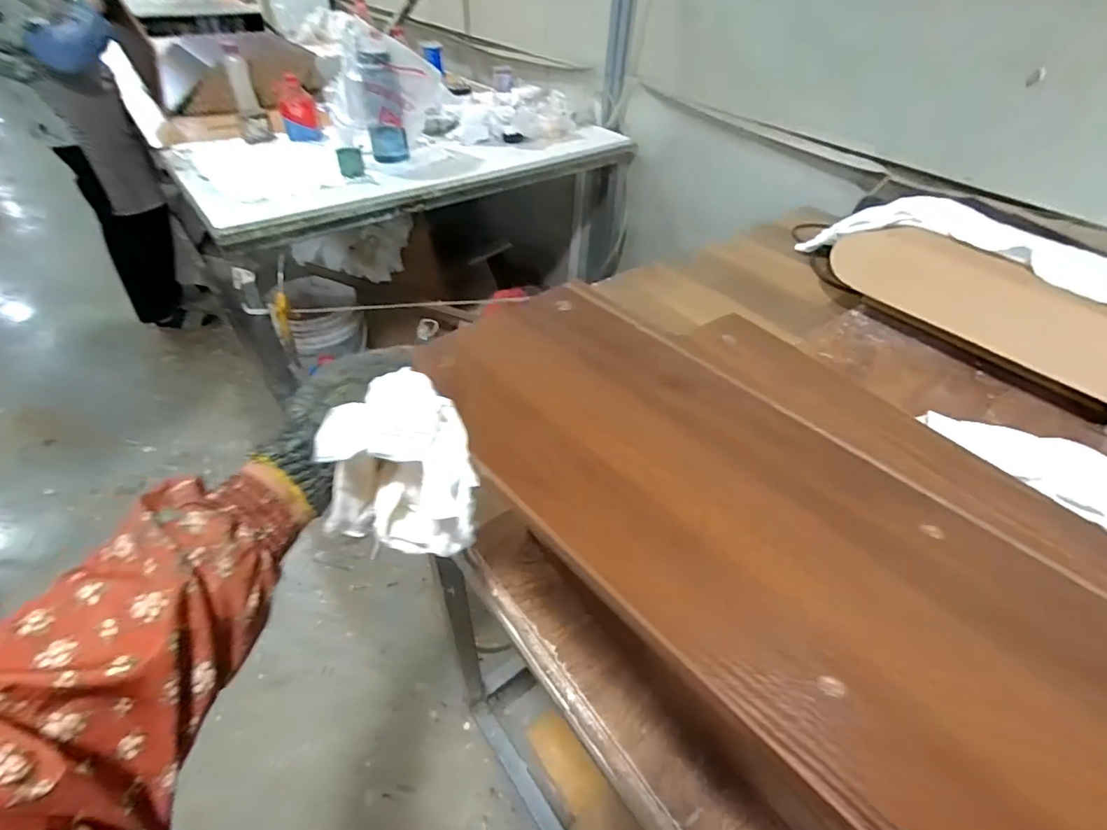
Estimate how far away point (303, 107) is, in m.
1.391
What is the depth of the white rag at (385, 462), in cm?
34.0
